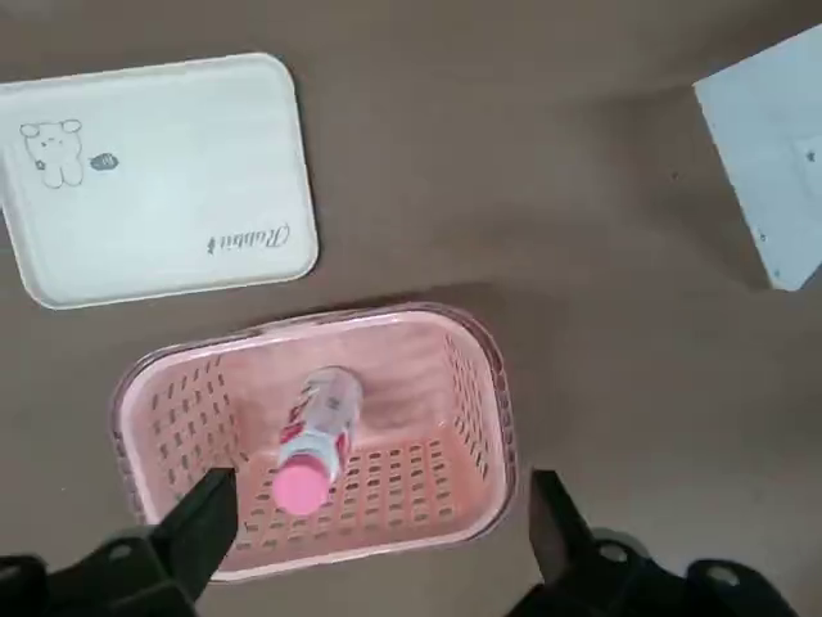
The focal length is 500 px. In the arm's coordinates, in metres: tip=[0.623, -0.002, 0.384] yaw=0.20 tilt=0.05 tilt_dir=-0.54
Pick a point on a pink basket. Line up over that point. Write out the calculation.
Pink basket: at (427, 481)
Where the gripper would land: (399, 306)
Gap right in the picture: about 0.025 m
Gap up in the picture: about -0.156 m
Picture right, in the arm's axes = (cos(yaw), sin(yaw)) = (cos(0.20), sin(0.20)) = (0.980, 0.199)
Picture up, in the arm's axes = (-sin(yaw), cos(yaw)) = (-0.199, 0.980)
Move = gap right * picture right + gap up * picture up = 0.025 * (0.980, 0.199) + (-0.156) * (-0.199, 0.980) = (0.056, -0.148) m
Goal = tip + move = (0.623, -0.002) + (0.056, -0.148) = (0.679, -0.150) m
Distance to move = sqrt(0.056^2 + (-0.148)^2) = 0.158 m
Lined up before the move (within 0.02 m)? 0.158 >= 0.02, so no
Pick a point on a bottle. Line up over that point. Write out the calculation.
Bottle: at (315, 437)
Where the gripper would land: (399, 306)
Gap right in the picture: about -0.064 m
Gap up in the picture: about -0.077 m
Picture right, in the arm's axes = (cos(yaw), sin(yaw)) = (cos(0.20), sin(0.20)) = (0.980, 0.199)
Picture up, in the arm's axes = (-sin(yaw), cos(yaw)) = (-0.199, 0.980)
Move = gap right * picture right + gap up * picture up = -0.064 * (0.980, 0.199) + (-0.077) * (-0.199, 0.980) = (-0.047, -0.088) m
Goal = tip + move = (0.623, -0.002) + (-0.047, -0.088) = (0.576, -0.090) m
Distance to move = sqrt((-0.047)^2 + (-0.088)^2) = 0.100 m
Lined up before the move (within 0.02 m)? 0.100 >= 0.02, so no
